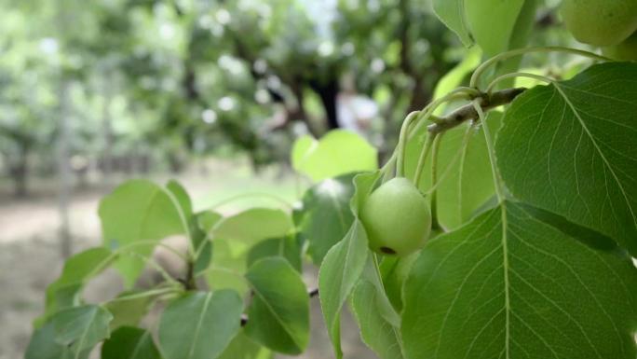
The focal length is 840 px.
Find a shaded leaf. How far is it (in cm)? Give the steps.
Position in the image: (138, 222)
Endpoints: (125, 283), (151, 182)
Span in pixels = sqrt((151 - 125)**2 + (283 - 182)**2) = 104 px
Physical span ~ 5.1 cm
Depth = focal length * physical span / span in pixels = 840 * 5.1 / 104 = 41.2 cm
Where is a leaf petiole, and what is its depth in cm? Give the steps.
Position in the image: (523, 52)
Endpoints: (473, 73), (607, 58)
Span in pixels = sqrt((607 - 473)**2 + (73 - 58)**2) = 135 px
Physical span ~ 4.3 cm
Depth = focal length * physical span / span in pixels = 840 * 4.3 / 135 = 26.8 cm
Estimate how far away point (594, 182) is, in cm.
24.1
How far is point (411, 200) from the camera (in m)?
0.237
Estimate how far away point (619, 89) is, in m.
0.247
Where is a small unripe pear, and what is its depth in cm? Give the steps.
Position in the image: (397, 218)
Endpoints: (396, 255), (397, 177)
Span in pixels = sqrt((397 - 396)**2 + (255 - 177)**2) = 78 px
Physical span ~ 2.2 cm
Depth = focal length * physical span / span in pixels = 840 * 2.2 / 78 = 23.7 cm
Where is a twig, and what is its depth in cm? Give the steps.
Position in the image: (471, 110)
Endpoints: (427, 130), (523, 88)
Span in pixels = sqrt((523 - 427)**2 + (130 - 88)**2) = 105 px
Physical span ~ 3.4 cm
Depth = focal length * physical span / span in pixels = 840 * 3.4 / 105 = 27.2 cm
